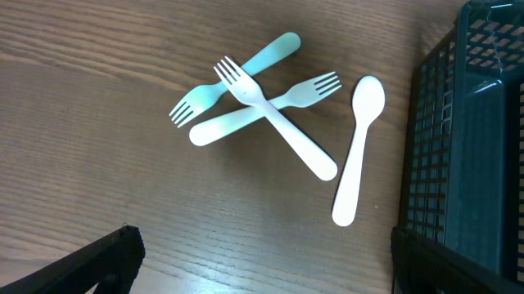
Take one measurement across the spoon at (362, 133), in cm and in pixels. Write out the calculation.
Actual size ~ 15.9 cm
Opposite edges: (345, 226), (373, 76)
Size in pixels = sqrt((373 - 345)**2 + (226 - 76)**2) = 153 px
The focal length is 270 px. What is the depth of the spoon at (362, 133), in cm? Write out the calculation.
Distance from the camera = focal length * actual size / size in pixels = 270 * 15.9 / 153 = 28.1 cm
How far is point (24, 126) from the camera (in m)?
0.264
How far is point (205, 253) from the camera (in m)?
0.252
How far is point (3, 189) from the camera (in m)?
0.254
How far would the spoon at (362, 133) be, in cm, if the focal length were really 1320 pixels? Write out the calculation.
Distance from the camera = focal length * actual size / size in pixels = 1320 * 15.9 / 153 = 137.2 cm
